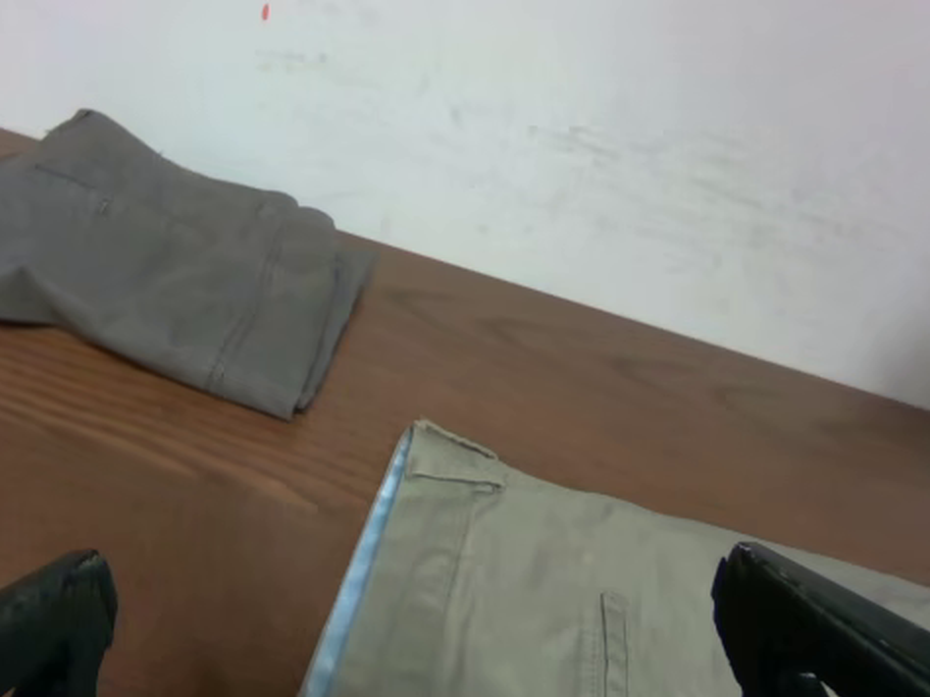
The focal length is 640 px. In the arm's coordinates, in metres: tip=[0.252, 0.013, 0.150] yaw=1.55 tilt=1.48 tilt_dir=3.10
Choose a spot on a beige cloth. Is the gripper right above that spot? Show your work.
Beige cloth: pixel (536, 605)
Spot straight below the gripper: below the picture
Offset right in the picture ≈ 0.106 m
Offset up in the picture ≈ 0.130 m
Picture right, in the arm's axes = (cos(yaw), sin(yaw)) = (cos(1.55), sin(1.55)) = (0.021, 1.000)
Picture up, in the arm's axes = (-sin(yaw), cos(yaw)) = (-1.000, 0.021)
Move = offset right · picture right + offset up · picture up = 0.106 · (0.021, 1.000) + 0.130 · (-1.000, 0.021) = (-0.128, 0.109) m
Target = tip + move = (0.252, 0.013) + (-0.128, 0.109) = (0.124, 0.122) m
Length of the move = √((-0.128)² + 0.109²) = 0.168 m
Lined up (within 0.02 m)? 0.168 ≥ 0.02, so no
